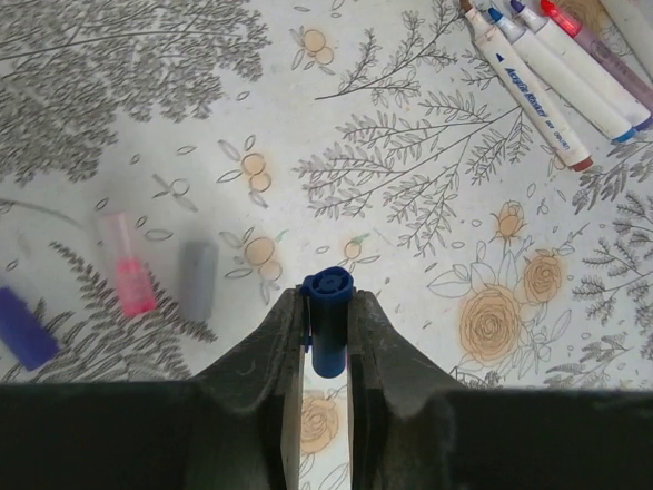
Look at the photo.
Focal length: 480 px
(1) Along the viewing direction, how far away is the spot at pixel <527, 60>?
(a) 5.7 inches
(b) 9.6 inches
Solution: (b) 9.6 inches
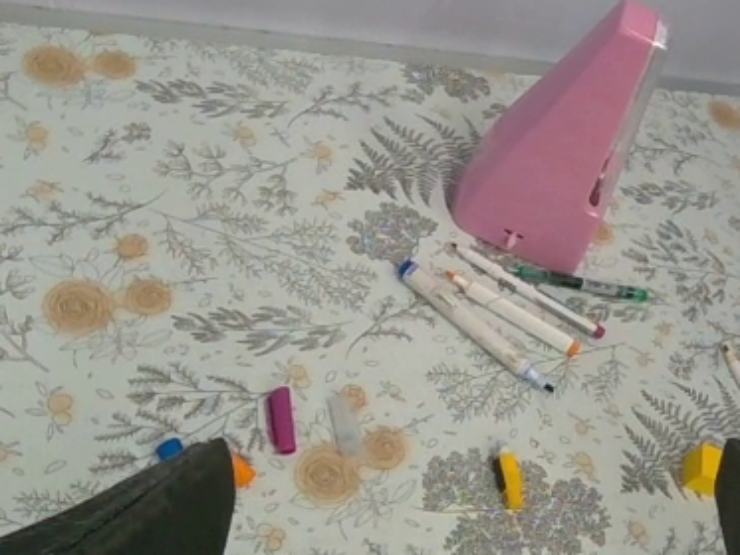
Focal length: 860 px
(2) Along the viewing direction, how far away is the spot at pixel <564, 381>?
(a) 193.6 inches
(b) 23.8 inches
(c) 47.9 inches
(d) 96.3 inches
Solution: (b) 23.8 inches
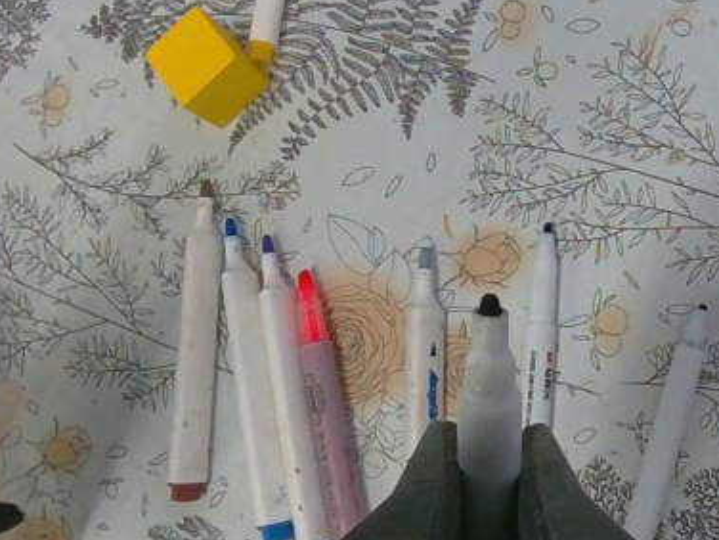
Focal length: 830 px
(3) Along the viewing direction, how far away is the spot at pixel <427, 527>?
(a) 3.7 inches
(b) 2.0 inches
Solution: (a) 3.7 inches
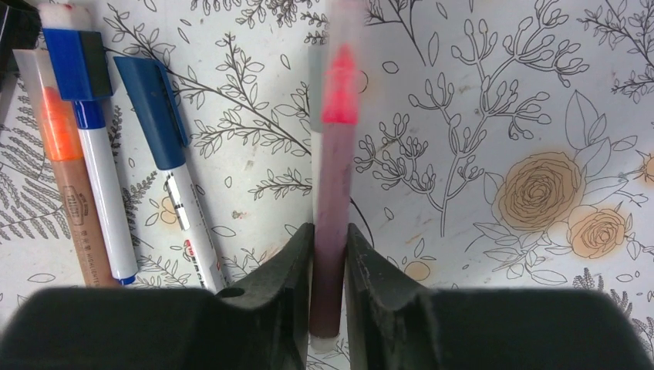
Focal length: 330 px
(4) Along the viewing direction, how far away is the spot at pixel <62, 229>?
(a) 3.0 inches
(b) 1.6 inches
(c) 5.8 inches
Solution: (c) 5.8 inches
